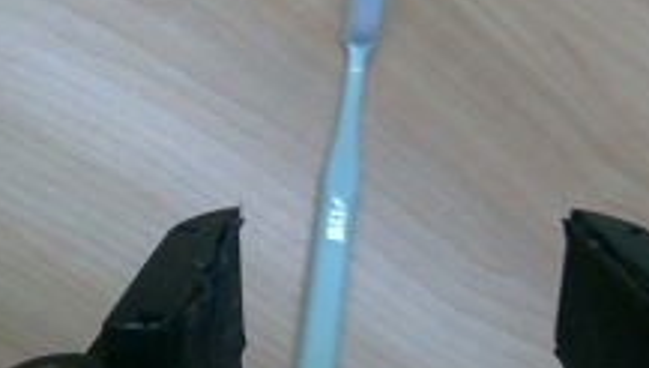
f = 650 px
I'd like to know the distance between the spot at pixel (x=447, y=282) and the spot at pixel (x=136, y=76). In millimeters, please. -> ~131mm
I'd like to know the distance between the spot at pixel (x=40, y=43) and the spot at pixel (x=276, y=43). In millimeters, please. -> ~80mm
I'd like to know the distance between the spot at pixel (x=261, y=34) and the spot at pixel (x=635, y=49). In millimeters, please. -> ~154mm
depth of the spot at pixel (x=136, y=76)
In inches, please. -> About 9.0in.
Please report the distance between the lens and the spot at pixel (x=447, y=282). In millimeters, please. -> It's roughly 231mm from the lens.
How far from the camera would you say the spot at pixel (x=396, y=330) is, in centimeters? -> It's about 22.4cm away.
